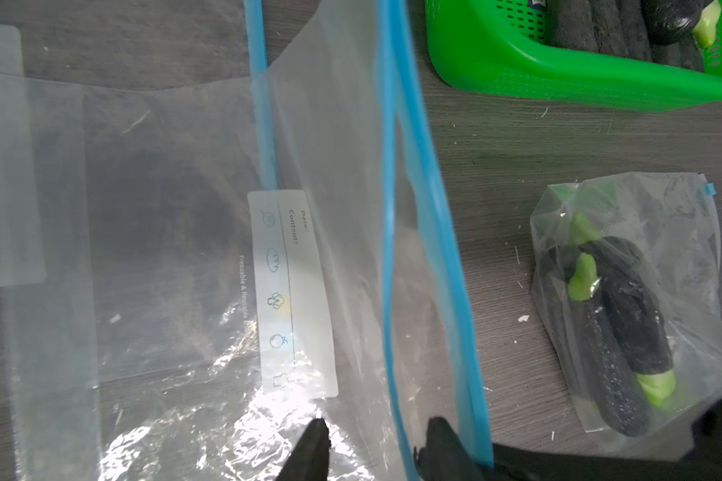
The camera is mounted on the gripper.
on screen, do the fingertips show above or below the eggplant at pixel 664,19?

below

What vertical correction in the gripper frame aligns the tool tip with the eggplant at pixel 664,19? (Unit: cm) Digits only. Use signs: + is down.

-14.7

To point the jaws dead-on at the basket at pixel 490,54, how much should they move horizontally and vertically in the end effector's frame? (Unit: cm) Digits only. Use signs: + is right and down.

[7.2, -11.1]

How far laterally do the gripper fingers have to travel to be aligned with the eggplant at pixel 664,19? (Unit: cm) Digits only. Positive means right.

26.0

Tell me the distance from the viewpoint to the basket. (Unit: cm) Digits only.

18.7

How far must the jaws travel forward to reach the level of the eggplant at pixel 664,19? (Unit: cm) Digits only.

27.1

